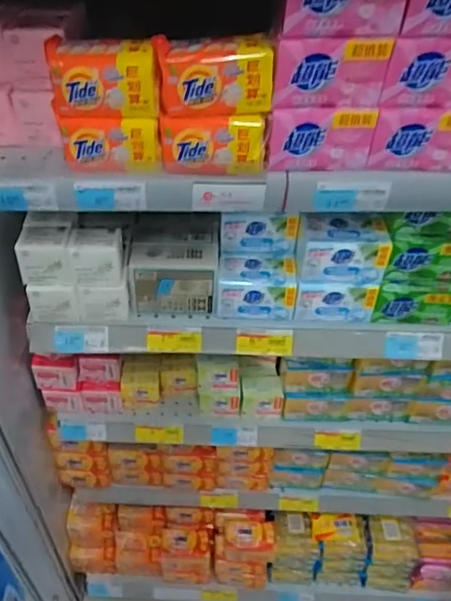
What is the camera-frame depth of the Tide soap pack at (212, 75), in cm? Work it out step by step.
Opposite edges: (159, 74), (274, 73)
True size parallel to the image plane ≈ 11.7 cm
Size in pixels = √((274 − 159)² + (74 − 73)²) = 115 px
Focal length ≈ 530 px
Distance = focal length × true size ÷ size in pixels = 530 × 11.7 ÷ 115 = 53.9 cm
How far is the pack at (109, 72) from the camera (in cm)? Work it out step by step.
Opposite edges: (49, 76), (158, 76)
True size parallel to the image plane ≈ 11.3 cm
Size in pixels = 158 − 49 = 109 px
Distance = focal length × true size ÷ size in pixels = 530 × 11.3 ÷ 109 = 54.9 cm
